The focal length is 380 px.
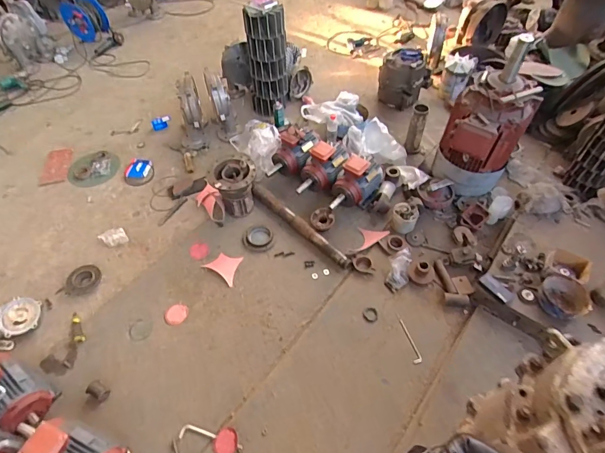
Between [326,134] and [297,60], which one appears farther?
[297,60]

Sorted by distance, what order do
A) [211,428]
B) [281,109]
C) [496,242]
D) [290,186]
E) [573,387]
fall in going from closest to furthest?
[573,387] → [211,428] → [496,242] → [290,186] → [281,109]

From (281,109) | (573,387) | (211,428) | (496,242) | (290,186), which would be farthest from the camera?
(281,109)

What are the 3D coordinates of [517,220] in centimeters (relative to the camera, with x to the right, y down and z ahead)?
(102.2, -2.7, 181.1)

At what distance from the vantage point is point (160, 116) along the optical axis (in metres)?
2.459

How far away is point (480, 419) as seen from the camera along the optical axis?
1.004m

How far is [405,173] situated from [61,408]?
5.909 ft

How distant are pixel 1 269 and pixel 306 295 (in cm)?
145.6

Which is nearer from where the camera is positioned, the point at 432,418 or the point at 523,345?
the point at 432,418

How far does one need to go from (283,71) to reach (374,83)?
24.83 inches

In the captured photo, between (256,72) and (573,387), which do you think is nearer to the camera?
(573,387)

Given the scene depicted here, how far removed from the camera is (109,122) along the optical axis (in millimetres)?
2456

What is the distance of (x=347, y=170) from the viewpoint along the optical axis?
1.821m

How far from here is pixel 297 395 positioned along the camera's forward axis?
1428mm

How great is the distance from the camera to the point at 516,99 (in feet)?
5.226

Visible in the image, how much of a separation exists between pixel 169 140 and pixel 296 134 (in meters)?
0.883

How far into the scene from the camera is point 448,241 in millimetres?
1801

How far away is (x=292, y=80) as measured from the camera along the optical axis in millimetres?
2458

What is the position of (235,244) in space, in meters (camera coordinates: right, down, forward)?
(-0.324, 0.088, 1.841)

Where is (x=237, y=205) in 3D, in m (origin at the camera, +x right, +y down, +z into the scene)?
(-0.324, -0.104, 1.904)

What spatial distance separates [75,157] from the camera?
7.389 ft

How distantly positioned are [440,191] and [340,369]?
0.998m

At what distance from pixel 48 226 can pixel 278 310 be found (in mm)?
1311
